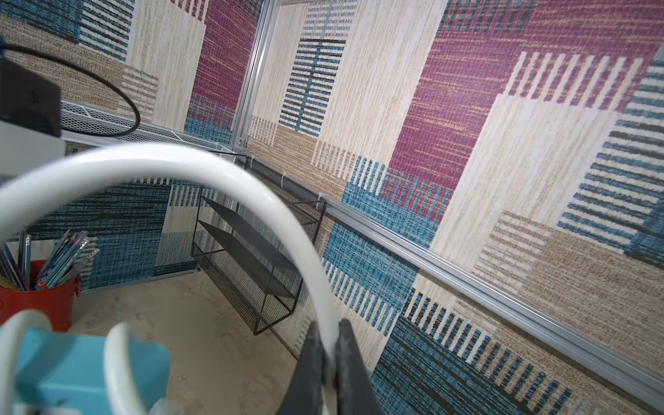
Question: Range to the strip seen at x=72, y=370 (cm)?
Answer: 9.1 cm

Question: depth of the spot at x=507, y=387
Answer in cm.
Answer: 37.7 cm

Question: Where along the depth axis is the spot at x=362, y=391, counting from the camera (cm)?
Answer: 6.3 cm

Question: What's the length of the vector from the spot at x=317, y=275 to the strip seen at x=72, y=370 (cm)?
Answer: 10.6 cm

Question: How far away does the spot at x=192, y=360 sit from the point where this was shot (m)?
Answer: 0.501 m

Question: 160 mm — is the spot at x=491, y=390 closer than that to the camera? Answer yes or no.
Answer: no

